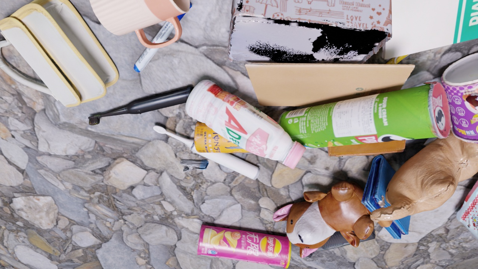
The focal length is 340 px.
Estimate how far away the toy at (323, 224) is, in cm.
68.4
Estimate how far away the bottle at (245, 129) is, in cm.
54.4
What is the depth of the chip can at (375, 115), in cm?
50.3
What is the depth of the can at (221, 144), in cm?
60.4
